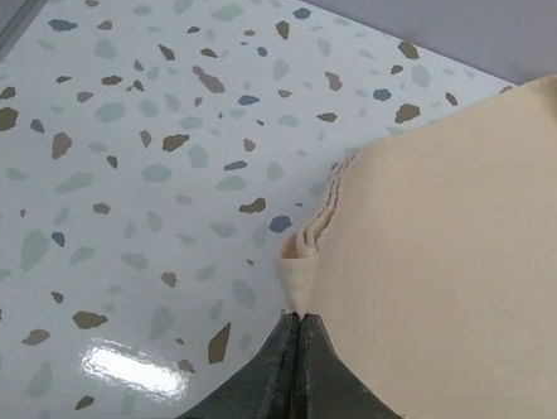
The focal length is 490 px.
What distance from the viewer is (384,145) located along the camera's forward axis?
37.7 cm

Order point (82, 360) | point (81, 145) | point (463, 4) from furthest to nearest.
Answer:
1. point (463, 4)
2. point (81, 145)
3. point (82, 360)

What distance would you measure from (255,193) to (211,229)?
40 millimetres

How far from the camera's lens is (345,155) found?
372mm

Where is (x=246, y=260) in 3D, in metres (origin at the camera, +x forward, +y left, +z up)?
(0.328, 0.021, -0.034)

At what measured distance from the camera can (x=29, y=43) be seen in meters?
0.38

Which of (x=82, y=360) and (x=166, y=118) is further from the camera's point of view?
(x=166, y=118)

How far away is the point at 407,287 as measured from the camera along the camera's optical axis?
0.33m

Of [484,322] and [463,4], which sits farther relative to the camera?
[463,4]

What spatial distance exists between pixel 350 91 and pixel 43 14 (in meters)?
0.24

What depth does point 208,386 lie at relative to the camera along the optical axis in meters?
0.29

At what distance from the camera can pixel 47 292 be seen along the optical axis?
1.007ft

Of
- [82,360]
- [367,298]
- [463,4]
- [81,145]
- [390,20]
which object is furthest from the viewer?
[390,20]

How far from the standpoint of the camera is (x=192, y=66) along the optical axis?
391 millimetres

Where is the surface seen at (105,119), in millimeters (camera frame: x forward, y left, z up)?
(363, 120, 63)

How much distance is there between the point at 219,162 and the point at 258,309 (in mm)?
111

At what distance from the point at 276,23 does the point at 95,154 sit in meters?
0.18

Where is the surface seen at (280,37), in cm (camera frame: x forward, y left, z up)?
(41.4, -0.3, 14.1)

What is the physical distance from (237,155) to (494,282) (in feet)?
0.68

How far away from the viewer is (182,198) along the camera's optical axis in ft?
1.12

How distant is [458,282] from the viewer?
33.6cm

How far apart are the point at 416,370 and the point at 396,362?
0.01 metres

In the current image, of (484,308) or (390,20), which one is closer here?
(484,308)
